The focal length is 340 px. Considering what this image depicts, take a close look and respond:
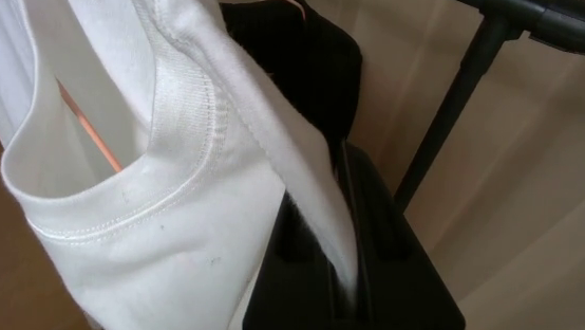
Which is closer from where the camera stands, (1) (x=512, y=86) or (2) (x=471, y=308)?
(1) (x=512, y=86)

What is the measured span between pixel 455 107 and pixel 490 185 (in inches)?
14.44

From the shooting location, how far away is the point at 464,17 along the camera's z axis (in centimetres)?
49.0

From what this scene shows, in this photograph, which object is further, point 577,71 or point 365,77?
point 365,77

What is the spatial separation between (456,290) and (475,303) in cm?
4.5

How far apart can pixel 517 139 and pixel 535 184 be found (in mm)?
83

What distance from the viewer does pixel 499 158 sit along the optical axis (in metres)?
0.558

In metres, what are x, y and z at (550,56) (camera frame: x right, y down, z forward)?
(0.351, -0.147, 0.446)

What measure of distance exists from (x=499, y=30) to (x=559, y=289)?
56.4 cm

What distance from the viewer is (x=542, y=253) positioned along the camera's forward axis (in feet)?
1.887

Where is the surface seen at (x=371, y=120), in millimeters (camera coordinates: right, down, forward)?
(166, -93, 710)

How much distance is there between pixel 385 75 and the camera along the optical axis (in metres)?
0.636

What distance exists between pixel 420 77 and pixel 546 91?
0.187 metres

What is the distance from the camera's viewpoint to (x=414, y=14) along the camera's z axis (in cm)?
53.9

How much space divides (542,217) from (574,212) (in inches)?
1.87

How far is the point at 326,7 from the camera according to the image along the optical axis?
0.633 meters

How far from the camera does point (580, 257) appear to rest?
1.754 feet

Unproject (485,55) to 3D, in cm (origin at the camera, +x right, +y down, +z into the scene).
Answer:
(15.4, -8.7, 26.6)

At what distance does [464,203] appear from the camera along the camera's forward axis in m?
0.647

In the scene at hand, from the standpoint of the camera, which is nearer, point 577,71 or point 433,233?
point 577,71

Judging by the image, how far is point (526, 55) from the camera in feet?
1.519
